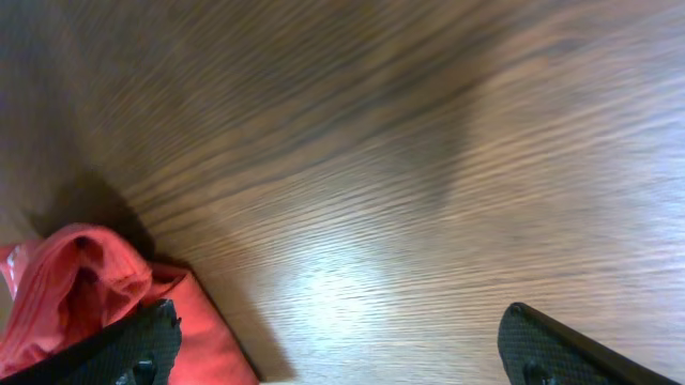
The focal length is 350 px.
How far is the fingertip position from the red cloth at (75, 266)?
The fingertips are 18.3 cm from the red cloth.
